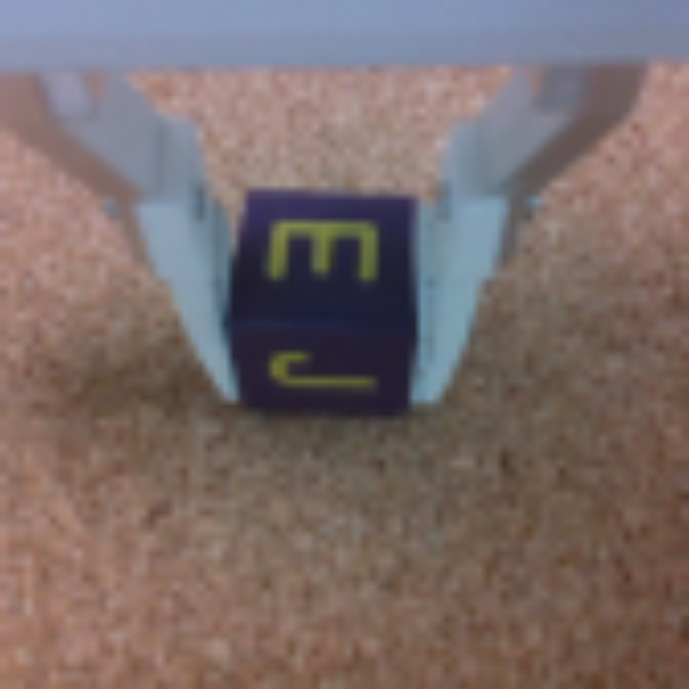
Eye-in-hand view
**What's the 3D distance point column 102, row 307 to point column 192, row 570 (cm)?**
approx. 7.0 centimetres

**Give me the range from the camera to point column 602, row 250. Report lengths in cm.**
approx. 21.1 centimetres

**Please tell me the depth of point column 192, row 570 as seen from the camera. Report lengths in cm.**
approx. 17.2 centimetres

